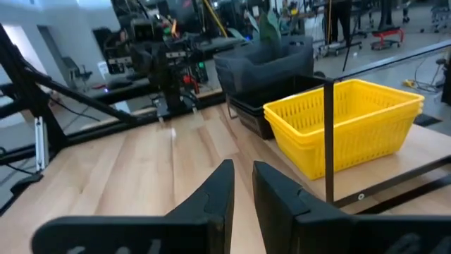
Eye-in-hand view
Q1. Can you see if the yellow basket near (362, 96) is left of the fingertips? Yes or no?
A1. no

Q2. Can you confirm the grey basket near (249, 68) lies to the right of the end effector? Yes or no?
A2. yes

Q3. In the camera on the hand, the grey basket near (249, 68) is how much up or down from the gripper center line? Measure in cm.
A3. up 0.8

